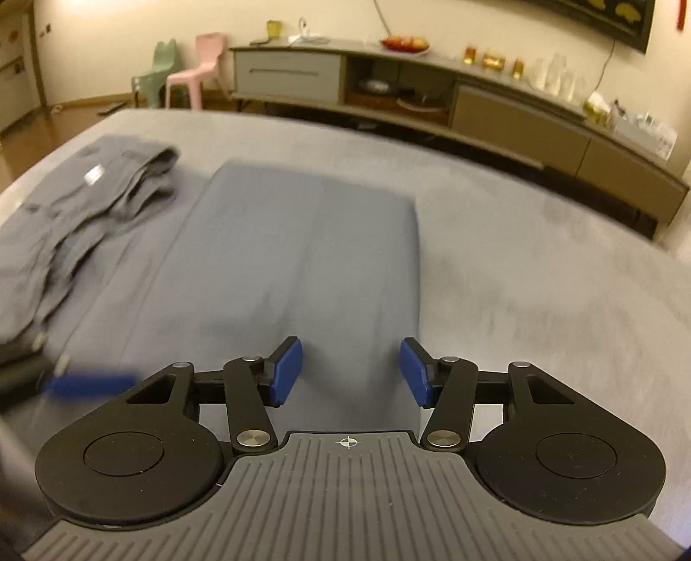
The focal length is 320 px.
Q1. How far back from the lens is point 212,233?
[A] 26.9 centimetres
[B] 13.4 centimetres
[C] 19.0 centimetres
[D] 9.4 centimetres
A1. [C] 19.0 centimetres

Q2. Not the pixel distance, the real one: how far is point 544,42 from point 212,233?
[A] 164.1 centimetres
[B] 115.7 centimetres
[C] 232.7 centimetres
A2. [A] 164.1 centimetres

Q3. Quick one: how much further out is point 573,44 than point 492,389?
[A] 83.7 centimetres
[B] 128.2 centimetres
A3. [A] 83.7 centimetres

